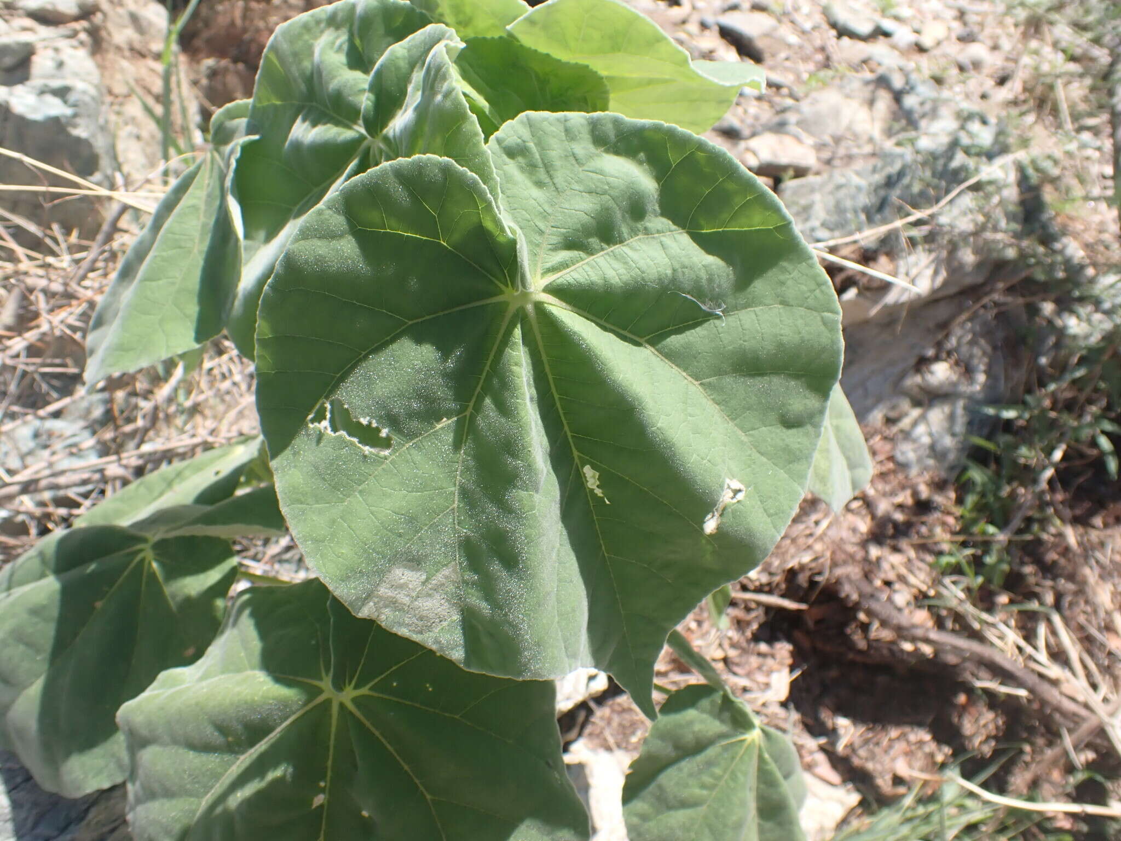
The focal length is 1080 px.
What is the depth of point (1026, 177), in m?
0.514
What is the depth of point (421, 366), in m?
0.245
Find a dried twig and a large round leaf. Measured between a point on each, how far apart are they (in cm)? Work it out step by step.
Dried twig: pixel (969, 652), depth: about 45.6 cm
Large round leaf: pixel (545, 391), depth: about 25.0 cm
Offset in the image plane: about 20.4 cm
Depth offset = 45.6 - 25.0 = 20.6 cm
Distance = sqrt(offset in the image plane^2 + depth offset^2) = sqrt(20.4^2 + 20.6^2) = 29.0 cm
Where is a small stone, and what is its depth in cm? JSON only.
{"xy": [781, 156], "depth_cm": 50.6}
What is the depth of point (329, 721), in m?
0.288
